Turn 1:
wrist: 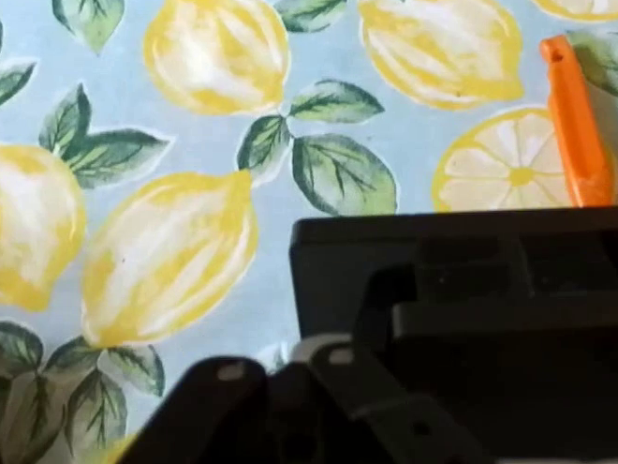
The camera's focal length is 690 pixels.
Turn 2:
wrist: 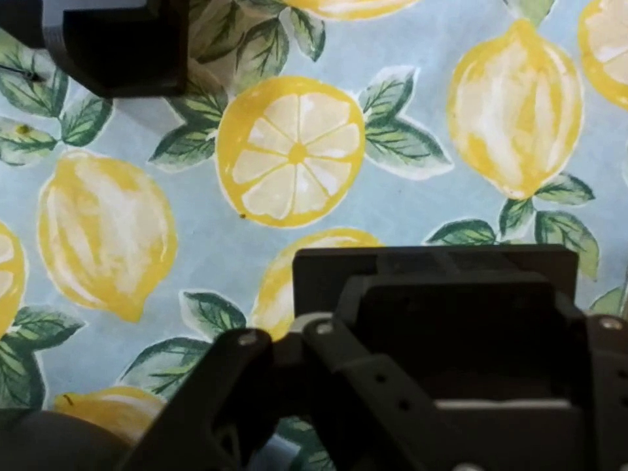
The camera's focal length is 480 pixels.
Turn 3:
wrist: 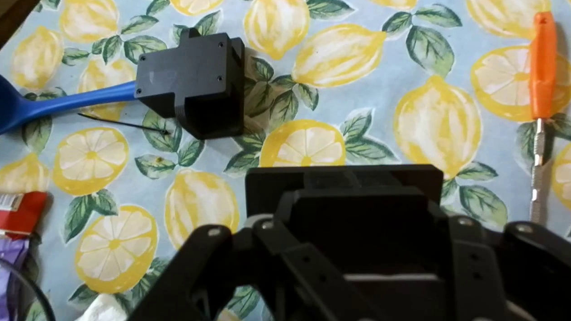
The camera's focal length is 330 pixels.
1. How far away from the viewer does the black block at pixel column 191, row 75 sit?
28.8 centimetres
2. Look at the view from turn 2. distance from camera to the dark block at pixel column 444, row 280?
13.3 centimetres
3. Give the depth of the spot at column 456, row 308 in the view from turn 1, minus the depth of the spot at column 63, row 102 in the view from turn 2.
-13.3 centimetres
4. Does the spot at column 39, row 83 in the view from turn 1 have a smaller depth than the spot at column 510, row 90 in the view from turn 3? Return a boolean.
false
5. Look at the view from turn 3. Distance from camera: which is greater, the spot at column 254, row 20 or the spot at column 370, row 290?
the spot at column 254, row 20
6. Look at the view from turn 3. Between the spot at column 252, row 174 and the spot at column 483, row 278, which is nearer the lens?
the spot at column 483, row 278
